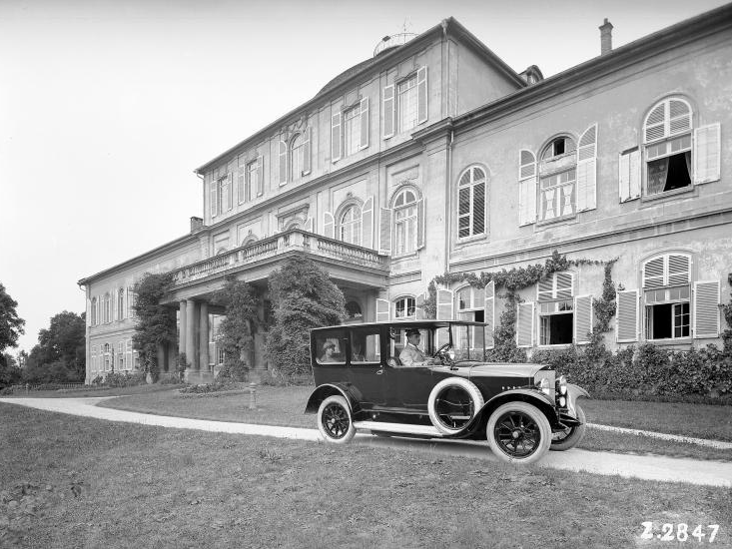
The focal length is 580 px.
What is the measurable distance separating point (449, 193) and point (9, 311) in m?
26.6

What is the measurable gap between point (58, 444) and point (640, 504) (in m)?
8.66

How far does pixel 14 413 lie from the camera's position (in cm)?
1485

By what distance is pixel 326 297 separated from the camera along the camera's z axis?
20687mm

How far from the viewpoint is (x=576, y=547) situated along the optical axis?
4.13 metres

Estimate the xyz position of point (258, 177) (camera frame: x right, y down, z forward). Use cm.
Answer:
(-572, -517, 3071)

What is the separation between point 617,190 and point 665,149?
62.7 inches

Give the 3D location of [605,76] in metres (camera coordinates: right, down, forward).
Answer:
(6.98, -5.78, 16.76)

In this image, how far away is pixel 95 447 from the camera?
8.96m

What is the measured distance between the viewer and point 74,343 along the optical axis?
69650 mm

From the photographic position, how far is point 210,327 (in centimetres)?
3353

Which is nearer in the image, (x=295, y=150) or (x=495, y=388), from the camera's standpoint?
(x=495, y=388)

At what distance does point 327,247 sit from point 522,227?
23.7 ft

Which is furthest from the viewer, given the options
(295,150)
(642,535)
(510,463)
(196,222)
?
(196,222)

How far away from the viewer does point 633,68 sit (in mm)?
16147

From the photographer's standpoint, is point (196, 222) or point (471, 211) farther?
point (196, 222)

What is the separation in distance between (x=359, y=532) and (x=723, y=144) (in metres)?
14.0

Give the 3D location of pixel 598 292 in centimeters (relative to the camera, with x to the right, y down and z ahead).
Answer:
(662, 52, 1636)

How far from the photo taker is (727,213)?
14.0 metres

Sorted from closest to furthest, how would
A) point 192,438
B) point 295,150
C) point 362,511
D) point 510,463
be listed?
point 362,511, point 510,463, point 192,438, point 295,150

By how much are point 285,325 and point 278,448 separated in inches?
508

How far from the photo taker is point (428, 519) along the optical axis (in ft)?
15.8

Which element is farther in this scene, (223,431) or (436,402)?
(223,431)
